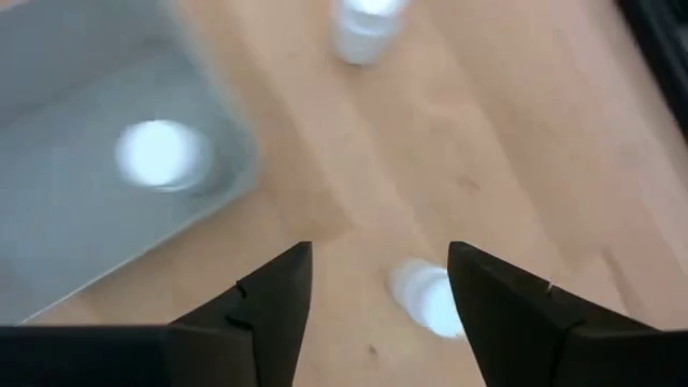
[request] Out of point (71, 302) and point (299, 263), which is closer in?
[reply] Closer: point (299, 263)
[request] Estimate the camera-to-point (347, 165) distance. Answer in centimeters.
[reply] About 27.2 cm.
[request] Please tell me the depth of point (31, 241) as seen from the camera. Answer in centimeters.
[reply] 24.2 cm, roughly.
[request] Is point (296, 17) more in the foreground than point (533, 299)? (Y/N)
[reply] N.
